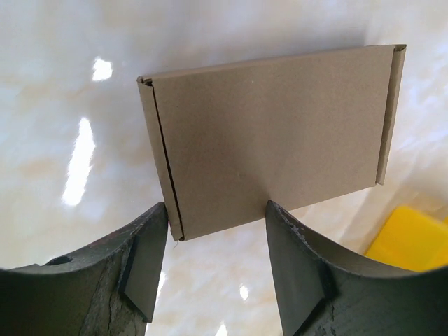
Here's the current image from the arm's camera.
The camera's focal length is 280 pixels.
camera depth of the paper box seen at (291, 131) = 5.4 inches
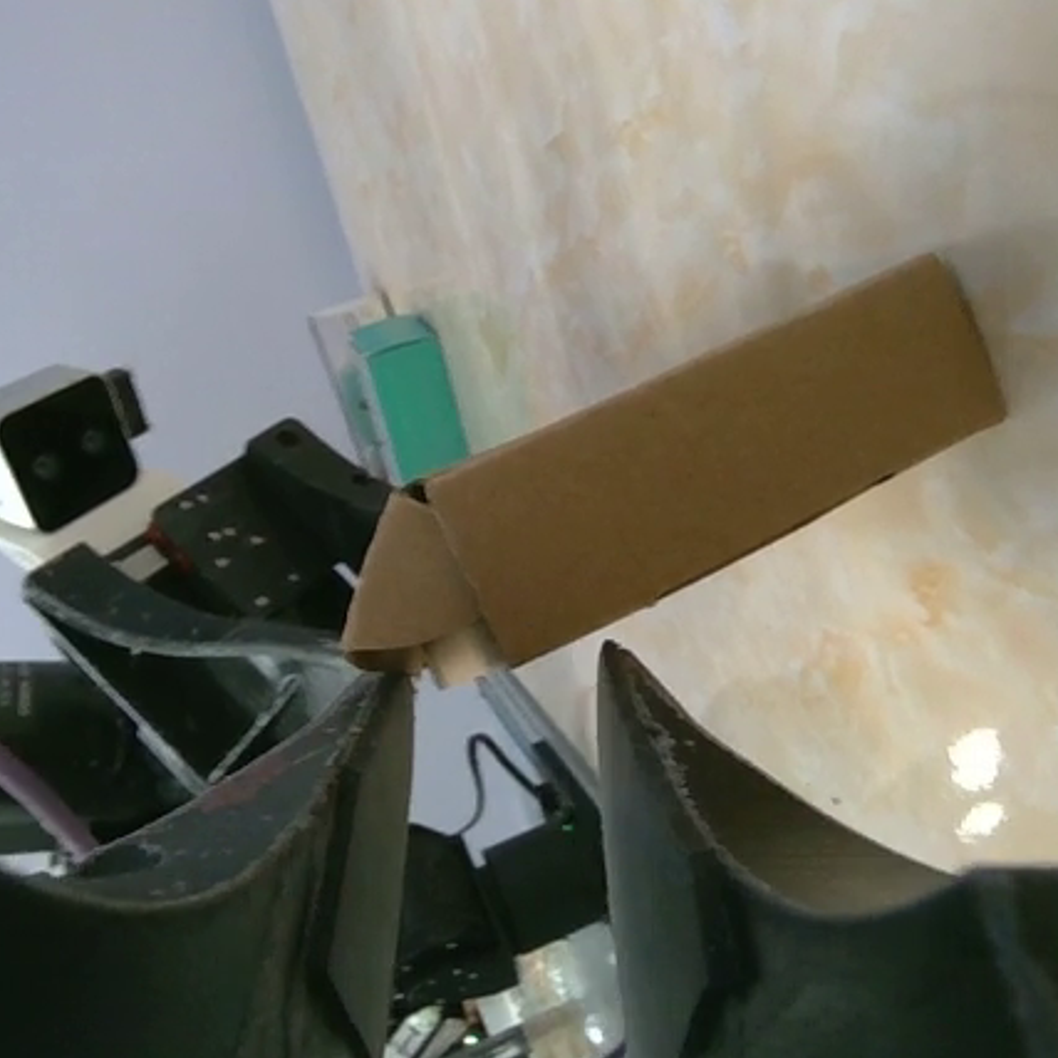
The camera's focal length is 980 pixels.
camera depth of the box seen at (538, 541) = 5.1 inches
